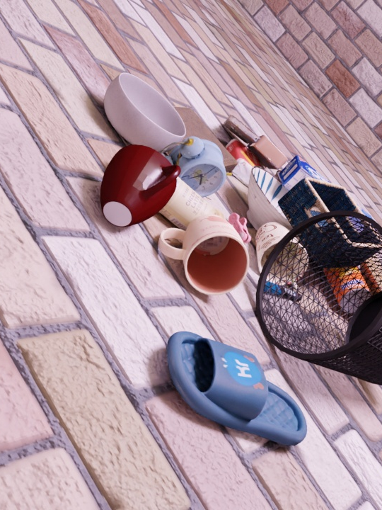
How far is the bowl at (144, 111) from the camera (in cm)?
100.0
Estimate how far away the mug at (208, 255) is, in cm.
84.9
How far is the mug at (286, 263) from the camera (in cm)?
108.1
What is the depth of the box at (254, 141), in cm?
140.0
